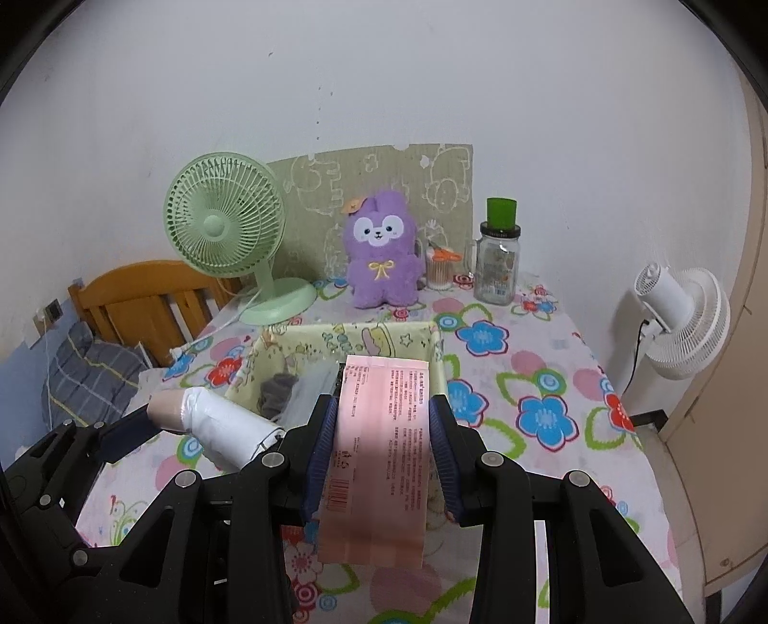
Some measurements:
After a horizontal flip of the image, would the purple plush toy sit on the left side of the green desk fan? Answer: Yes
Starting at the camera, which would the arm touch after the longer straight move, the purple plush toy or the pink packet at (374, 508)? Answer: The purple plush toy
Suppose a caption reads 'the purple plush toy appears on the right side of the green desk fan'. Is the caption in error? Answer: No
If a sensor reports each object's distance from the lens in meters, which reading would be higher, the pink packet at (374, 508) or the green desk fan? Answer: The green desk fan
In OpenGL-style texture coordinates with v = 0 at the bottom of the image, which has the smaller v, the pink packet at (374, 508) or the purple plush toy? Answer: The pink packet
